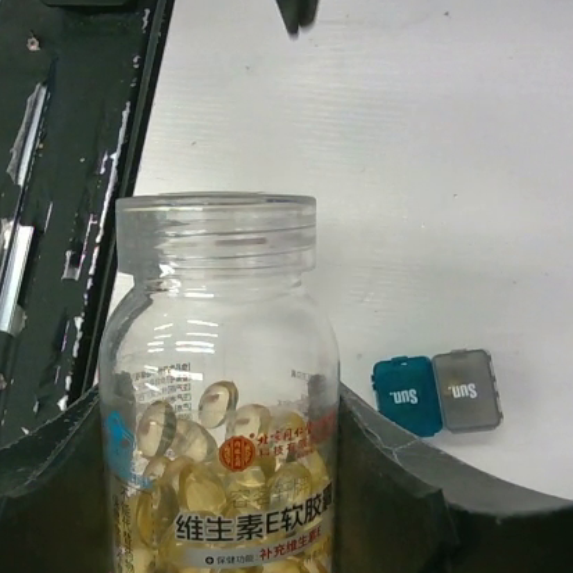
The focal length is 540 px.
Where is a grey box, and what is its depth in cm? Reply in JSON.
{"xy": [462, 371], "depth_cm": 26.6}
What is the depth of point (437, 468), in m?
0.084
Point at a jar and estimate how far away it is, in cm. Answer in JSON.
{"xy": [219, 369], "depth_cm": 9.4}
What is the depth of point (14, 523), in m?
0.067
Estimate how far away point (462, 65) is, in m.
0.316
